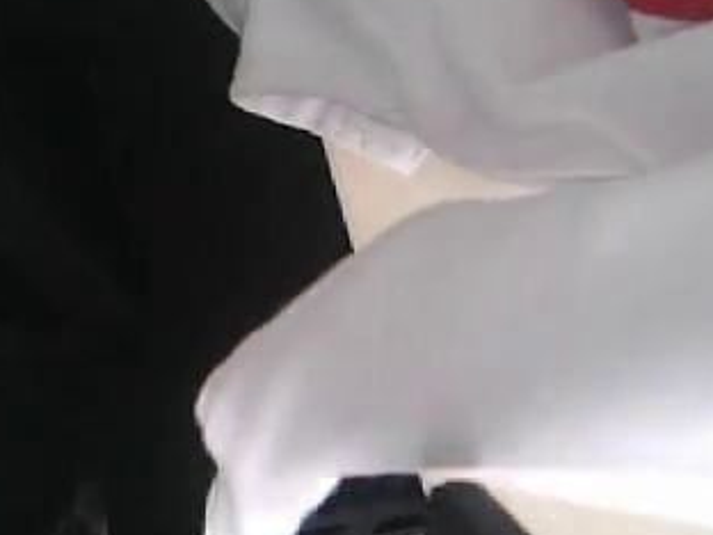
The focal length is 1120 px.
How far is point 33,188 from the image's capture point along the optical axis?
28.5 centimetres

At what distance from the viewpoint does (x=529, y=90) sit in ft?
0.786

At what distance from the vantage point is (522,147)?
24.2cm

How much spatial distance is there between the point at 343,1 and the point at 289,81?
2.2 cm

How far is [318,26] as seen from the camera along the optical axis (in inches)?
10.10

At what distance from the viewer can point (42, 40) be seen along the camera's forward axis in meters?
0.326

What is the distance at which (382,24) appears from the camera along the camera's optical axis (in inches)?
9.83

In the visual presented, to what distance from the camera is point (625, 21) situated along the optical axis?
246mm

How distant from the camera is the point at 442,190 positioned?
0.266 m

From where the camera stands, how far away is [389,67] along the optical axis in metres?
0.251

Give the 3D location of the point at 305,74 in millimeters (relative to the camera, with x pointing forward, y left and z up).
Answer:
(259, 12, 45)

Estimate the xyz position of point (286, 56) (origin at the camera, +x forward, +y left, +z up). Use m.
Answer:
(0.260, 0.016, 0.049)

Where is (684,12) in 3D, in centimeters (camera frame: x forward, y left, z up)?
(23.4, -6.6, 5.1)
